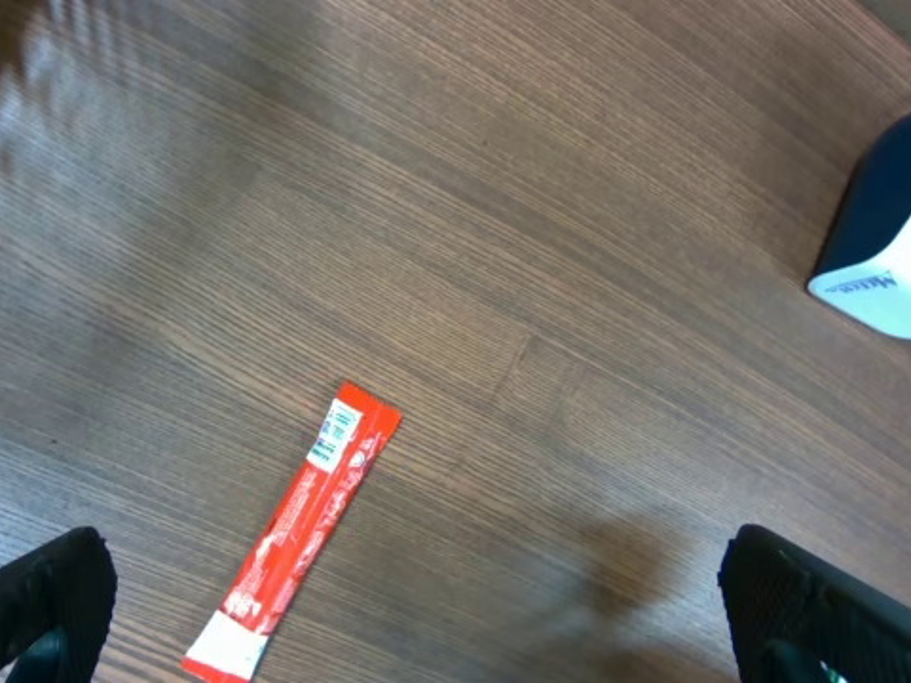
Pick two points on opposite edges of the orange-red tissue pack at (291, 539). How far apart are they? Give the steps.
True size ≈ 2.7 cm
Edge pixels: (269, 526), (316, 554)
Apparent size = sqrt((316 - 269)^2 + (554 - 526)^2) = 55 px
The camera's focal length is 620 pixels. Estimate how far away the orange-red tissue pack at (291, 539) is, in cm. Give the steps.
Depth = focal length * true size / apparent size = 620 * 2.7 / 55 = 30.4 cm
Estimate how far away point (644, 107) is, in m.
0.350
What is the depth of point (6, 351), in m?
0.280
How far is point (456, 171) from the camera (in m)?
0.326
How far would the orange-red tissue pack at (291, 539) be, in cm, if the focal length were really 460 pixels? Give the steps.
Depth = focal length * true size / apparent size = 460 * 2.7 / 55 = 22.6 cm
